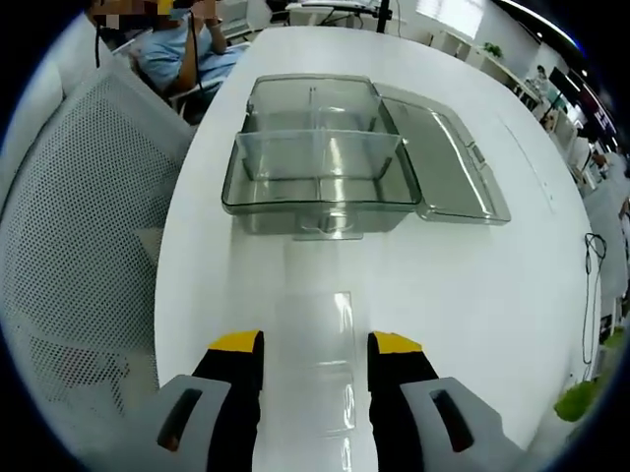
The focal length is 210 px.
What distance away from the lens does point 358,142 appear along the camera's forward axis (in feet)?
0.41

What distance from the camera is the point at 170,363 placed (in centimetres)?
10.9

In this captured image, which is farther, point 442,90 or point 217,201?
point 442,90

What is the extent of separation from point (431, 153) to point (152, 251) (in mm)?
269

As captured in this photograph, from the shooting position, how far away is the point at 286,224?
0.13 metres

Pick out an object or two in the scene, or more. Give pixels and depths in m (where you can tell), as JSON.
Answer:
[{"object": "clear divider strip", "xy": [319, 354]}, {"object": "box", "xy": [319, 176], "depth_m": 0.165}, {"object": "mesh chair", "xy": [79, 246]}]

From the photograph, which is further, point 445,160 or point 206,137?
point 206,137

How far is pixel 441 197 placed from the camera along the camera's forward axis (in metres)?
0.13

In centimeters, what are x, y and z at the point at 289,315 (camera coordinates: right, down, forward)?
(-1.7, 4.8, 12.9)

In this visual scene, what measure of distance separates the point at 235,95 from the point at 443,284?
0.32 meters

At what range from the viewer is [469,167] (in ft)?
0.51

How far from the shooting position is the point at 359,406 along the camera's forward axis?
0.347 ft

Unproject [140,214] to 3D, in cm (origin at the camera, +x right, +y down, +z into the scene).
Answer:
(-16.5, -2.5, 14.4)

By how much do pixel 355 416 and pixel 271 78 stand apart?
0.969 ft

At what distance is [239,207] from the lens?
10.2cm

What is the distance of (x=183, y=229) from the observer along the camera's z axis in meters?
0.15

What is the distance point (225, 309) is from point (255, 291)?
2.5 cm

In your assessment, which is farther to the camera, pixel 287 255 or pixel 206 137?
pixel 206 137
